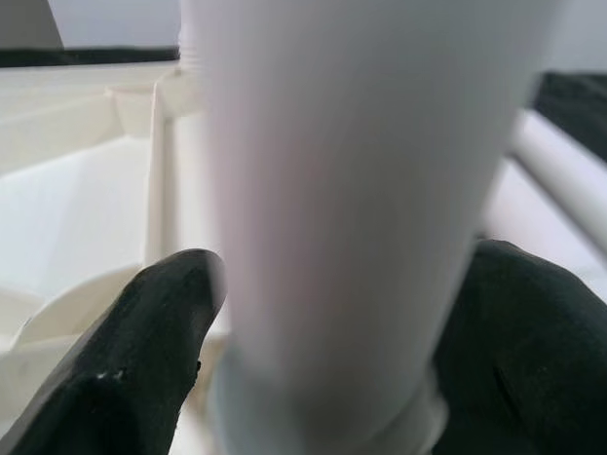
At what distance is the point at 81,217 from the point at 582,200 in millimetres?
265

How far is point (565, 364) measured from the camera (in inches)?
2.38

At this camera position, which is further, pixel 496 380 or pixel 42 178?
pixel 42 178

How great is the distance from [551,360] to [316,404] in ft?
0.13

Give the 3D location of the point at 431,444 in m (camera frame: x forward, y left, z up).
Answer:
(0.072, -0.023, -0.040)

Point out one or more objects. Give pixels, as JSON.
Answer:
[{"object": "leg", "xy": [354, 169]}]

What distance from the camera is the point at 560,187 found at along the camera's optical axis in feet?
0.68

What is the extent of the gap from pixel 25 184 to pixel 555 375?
28.9 centimetres

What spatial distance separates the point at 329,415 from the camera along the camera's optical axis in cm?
6.7

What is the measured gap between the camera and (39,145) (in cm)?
27.5

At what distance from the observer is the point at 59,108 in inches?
11.12

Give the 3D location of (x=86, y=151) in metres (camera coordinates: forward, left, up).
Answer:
(0.281, 0.156, 0.055)

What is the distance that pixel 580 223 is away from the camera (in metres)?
0.18

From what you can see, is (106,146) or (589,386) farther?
(106,146)

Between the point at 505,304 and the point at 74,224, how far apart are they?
219mm

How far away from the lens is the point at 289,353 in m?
0.07

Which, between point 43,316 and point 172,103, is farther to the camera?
point 172,103

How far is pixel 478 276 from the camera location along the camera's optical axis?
77 millimetres
